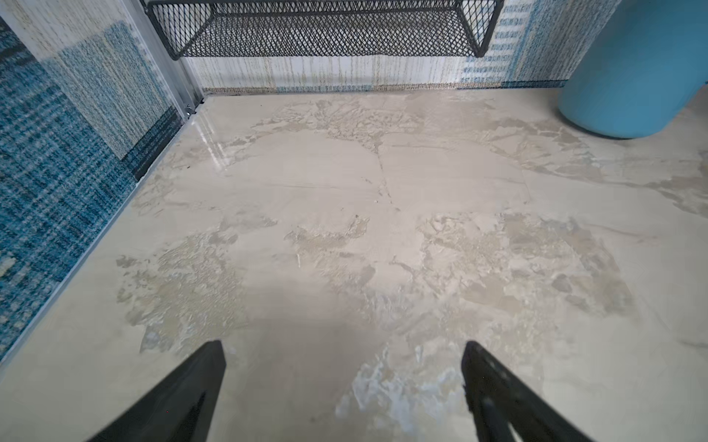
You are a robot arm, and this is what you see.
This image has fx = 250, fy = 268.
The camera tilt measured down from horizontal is 52 degrees.
